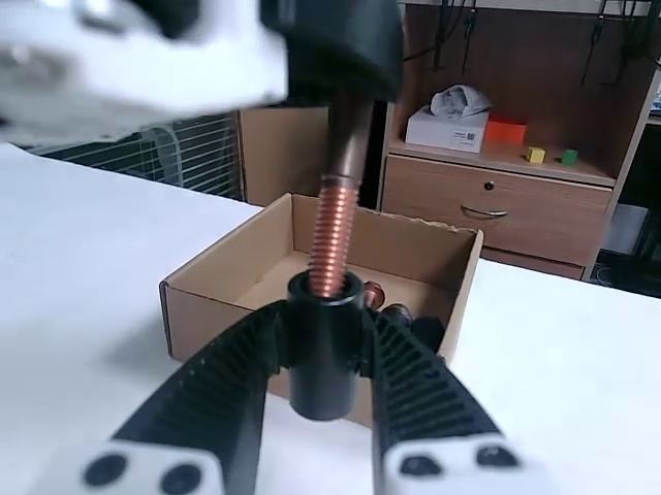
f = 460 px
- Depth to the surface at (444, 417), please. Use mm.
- Estimated at 88 millimeters.
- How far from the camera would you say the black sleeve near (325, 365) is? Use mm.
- 121 millimeters or so.
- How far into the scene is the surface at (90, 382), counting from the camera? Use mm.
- Roughly 245 millimeters from the viewpoint.
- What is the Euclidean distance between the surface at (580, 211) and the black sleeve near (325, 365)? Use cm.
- It's about 104.1 centimeters.
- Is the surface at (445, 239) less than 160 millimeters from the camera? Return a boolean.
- false
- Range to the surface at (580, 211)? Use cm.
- About 101.2 centimeters from the camera.
